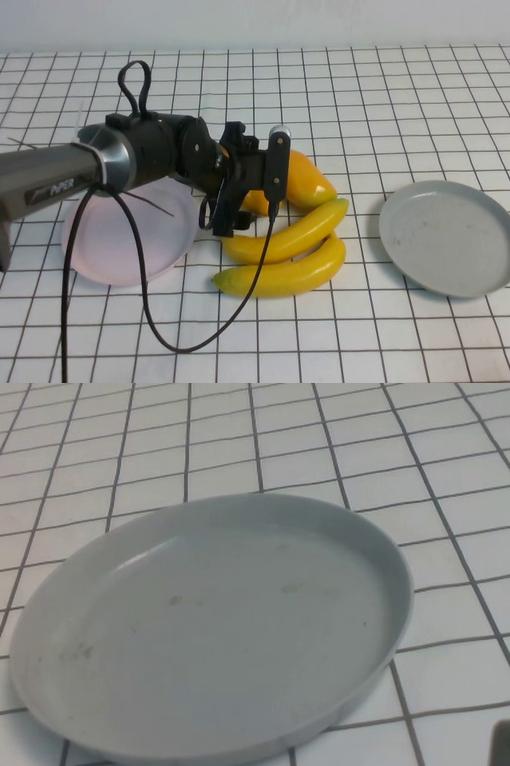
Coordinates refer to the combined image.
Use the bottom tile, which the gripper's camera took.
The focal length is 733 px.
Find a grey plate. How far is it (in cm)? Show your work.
Position in the image: (208, 626)
Opposite edges: (11, 677), (412, 591)
Size in the image = √((412 − 11)² + (677 − 591)²) = 410 px
Actual size ≈ 18.7 cm
Distance = focal length × actual size / size in the image = 733 × 18.7 / 410 = 33.4 cm
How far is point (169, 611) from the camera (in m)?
0.376
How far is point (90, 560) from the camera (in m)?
0.398
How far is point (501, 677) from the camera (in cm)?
31.0
